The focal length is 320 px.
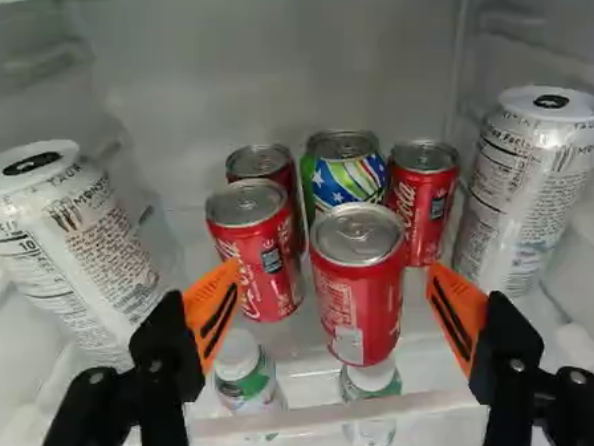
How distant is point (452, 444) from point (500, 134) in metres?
0.314

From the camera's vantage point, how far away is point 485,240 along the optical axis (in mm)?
204

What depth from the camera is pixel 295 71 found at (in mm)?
354

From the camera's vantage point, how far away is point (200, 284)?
16.7 centimetres

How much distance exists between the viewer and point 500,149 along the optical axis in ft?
0.561

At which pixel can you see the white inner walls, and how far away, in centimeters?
[255, 52], 34.4 centimeters

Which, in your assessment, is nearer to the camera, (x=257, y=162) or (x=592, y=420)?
(x=592, y=420)

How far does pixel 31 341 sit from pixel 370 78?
0.387m

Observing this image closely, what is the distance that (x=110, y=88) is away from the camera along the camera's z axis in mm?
360

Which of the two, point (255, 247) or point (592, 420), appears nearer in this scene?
point (592, 420)

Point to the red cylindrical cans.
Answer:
(354, 296)

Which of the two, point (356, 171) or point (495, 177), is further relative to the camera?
point (356, 171)

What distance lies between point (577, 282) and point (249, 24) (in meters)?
0.370

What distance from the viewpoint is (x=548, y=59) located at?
202 millimetres

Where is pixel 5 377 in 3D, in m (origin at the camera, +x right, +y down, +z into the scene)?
(-0.187, 0.100, 0.225)

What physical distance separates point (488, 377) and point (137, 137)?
1.351 feet

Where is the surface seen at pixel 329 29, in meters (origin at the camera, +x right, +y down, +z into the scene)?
(0.035, -0.207, 0.330)

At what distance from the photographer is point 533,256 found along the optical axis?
19.4 cm

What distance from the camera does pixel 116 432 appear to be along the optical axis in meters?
0.121
